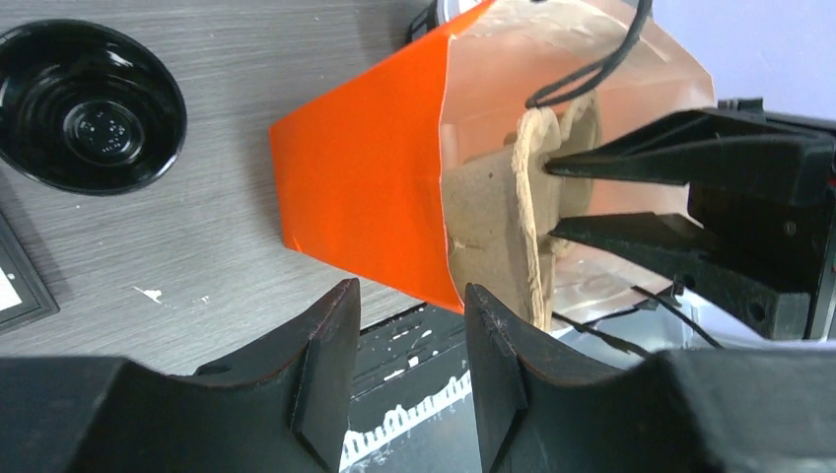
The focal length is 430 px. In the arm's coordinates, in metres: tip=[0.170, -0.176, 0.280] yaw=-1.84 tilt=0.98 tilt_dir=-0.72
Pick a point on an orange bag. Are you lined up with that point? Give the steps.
Orange bag: at (367, 145)
Going straight down, the gripper lands at: (249, 251)
Gap right in the picture: about 0.021 m
Gap up in the picture: about 0.065 m
Picture right, in the arm's axes = (cos(yaw), sin(yaw)) = (cos(-1.84), sin(-1.84)) = (-0.266, -0.964)
Picture up, in the arm's axes = (-sin(yaw), cos(yaw)) = (0.964, -0.266)
Move = gap right * picture right + gap up * picture up = 0.021 * (-0.266, -0.964) + 0.065 * (0.964, -0.266) = (0.057, -0.038) m
Target = tip + move = (0.170, -0.176) + (0.057, -0.038) = (0.227, -0.214) m
Length of the move = sqrt(0.057^2 + (-0.038)^2) = 0.069 m
Lined up (within 0.02 m)? 0.069 >= 0.02, so no
